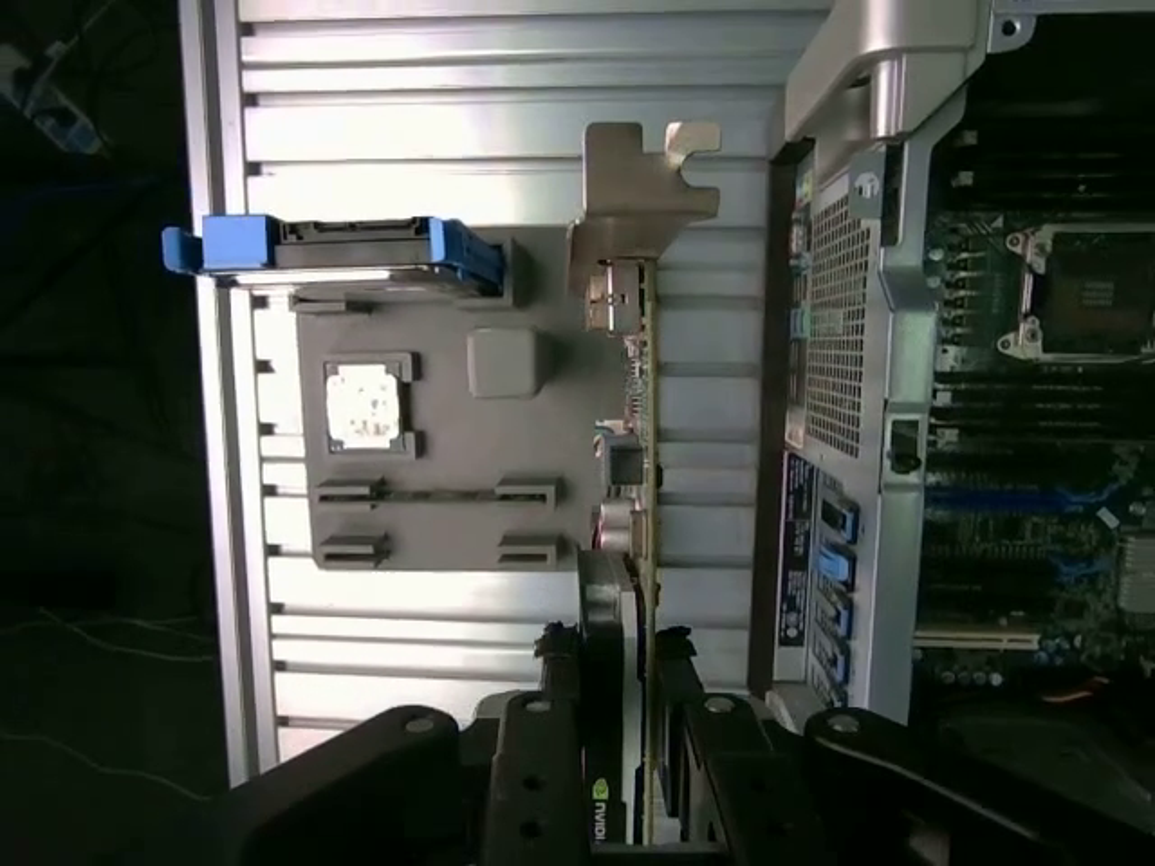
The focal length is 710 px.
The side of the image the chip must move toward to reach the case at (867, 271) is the right.
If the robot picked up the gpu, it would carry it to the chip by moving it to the left in the frame.
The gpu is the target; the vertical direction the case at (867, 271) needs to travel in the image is down.
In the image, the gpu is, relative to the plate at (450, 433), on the right.
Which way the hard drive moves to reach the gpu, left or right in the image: right.
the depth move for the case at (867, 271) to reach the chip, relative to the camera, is farther
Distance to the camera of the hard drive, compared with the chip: closer.
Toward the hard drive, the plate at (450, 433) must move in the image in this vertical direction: up.
